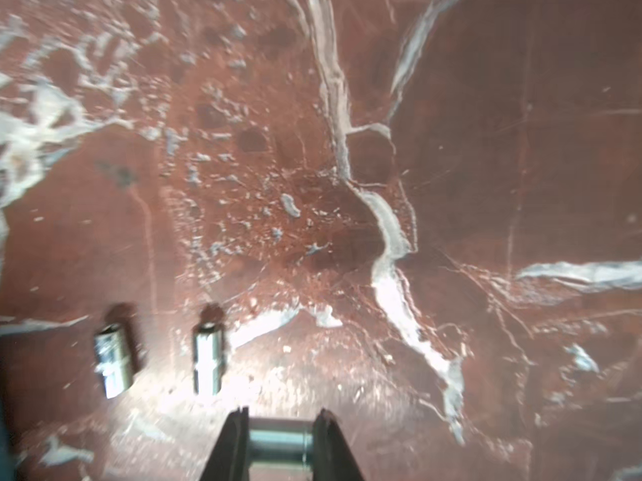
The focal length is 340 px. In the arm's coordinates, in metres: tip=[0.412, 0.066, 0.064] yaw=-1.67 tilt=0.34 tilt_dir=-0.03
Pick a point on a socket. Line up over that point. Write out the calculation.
Socket: pixel (279, 442)
Spot straight below the gripper: (280, 427)
Gap right in the image ≈ 0.000 m
Gap up in the image ≈ -0.002 m
Image right, in the arm's axes = (cos(yaw), sin(yaw)) = (cos(-1.67), sin(-1.67)) = (-0.099, -0.995)
Image up, in the arm's axes = (-sin(yaw), cos(yaw)) = (0.995, -0.099)
Move = gap right × image right + gap up × image up = 0.000 × (-0.099, -0.995) + (-0.002) × (0.995, -0.099) = (-0.002, 0.000) m
New position = tip + move = (0.412, 0.066) + (-0.002, 0.000) = (0.410, 0.066) m
Length of the move = √((-0.002)² + 0.000²) = 0.002 m
Lined up before moving (within 0.02 m)? 0.002 < 0.02, so yes
